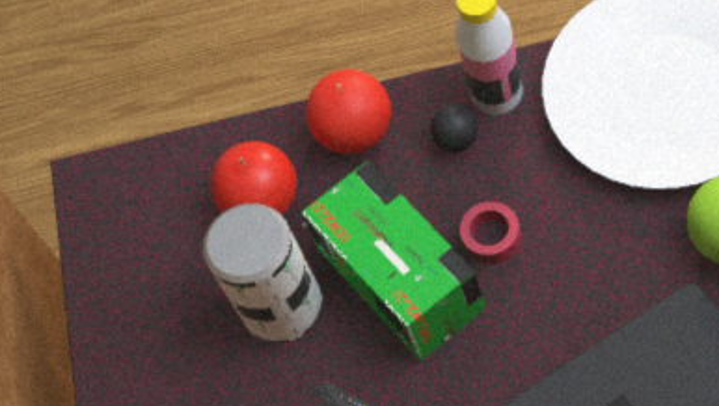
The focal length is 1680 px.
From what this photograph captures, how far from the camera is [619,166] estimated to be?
1344mm

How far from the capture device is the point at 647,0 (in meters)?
1.412

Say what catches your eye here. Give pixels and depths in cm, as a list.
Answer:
- box [395, 259]: 128.3 cm
- plate [664, 84]: 138.5 cm

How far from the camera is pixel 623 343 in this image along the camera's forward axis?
1.277 m

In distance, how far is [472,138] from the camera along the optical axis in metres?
1.374

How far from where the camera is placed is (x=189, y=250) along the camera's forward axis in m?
1.401

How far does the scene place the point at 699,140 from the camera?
135.5 centimetres

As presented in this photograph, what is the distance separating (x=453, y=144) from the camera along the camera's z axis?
1371mm
